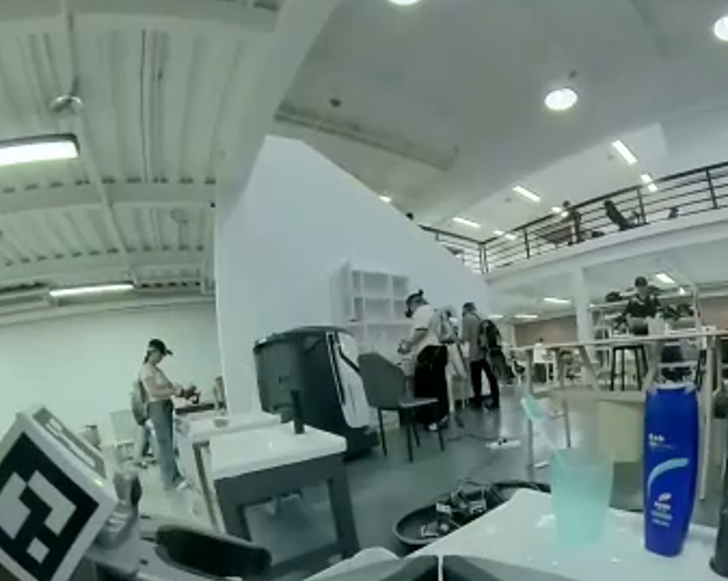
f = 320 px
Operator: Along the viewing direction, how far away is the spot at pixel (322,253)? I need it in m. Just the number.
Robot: 3.44
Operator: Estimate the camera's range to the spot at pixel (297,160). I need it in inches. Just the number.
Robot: 141
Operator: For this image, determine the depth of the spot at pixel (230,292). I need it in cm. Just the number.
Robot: 266
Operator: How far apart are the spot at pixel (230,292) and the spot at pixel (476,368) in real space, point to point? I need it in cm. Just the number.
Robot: 276
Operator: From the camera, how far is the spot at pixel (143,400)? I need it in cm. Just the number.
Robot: 301
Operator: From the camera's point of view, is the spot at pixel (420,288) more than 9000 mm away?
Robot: no
